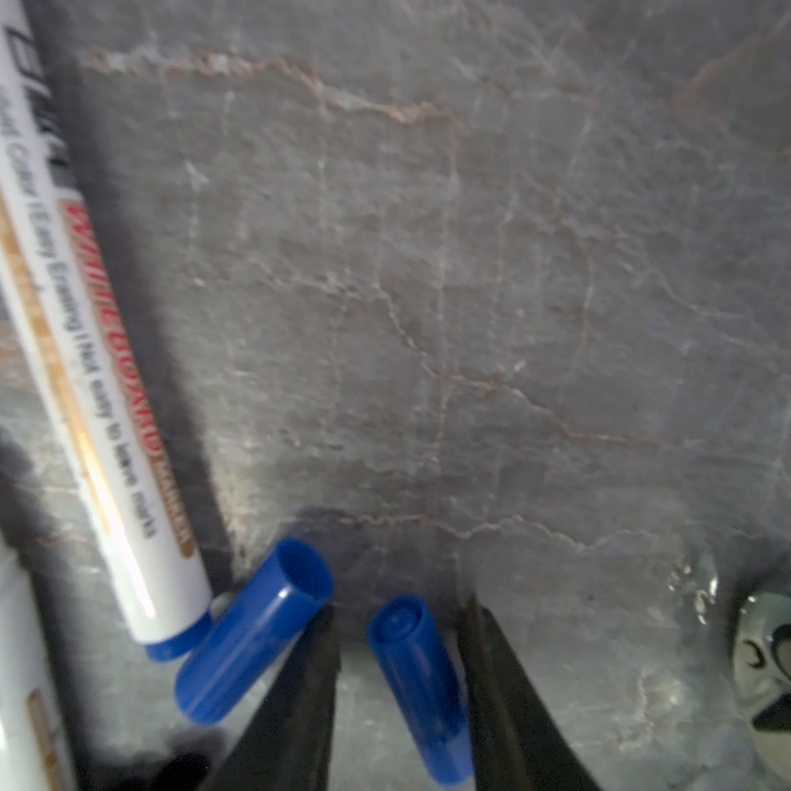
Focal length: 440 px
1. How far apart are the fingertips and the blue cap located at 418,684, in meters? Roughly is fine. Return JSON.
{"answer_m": 0.01}
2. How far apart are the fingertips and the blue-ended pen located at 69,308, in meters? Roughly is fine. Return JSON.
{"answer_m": 0.08}
